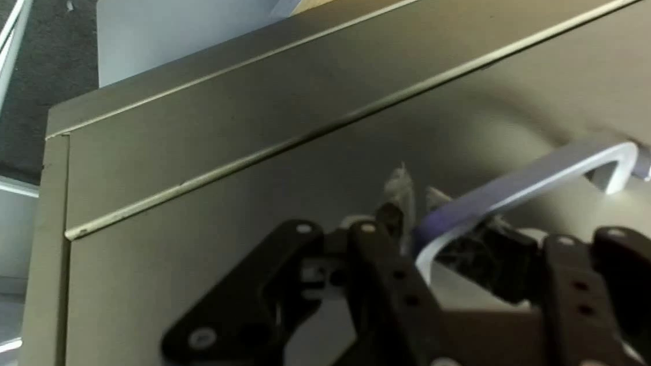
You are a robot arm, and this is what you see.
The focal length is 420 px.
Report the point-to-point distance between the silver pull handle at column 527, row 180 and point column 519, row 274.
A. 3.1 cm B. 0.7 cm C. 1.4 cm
A. 3.1 cm
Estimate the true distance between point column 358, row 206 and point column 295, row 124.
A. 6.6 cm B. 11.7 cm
A. 6.6 cm
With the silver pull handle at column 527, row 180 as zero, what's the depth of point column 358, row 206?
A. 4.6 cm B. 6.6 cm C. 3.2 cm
A. 4.6 cm
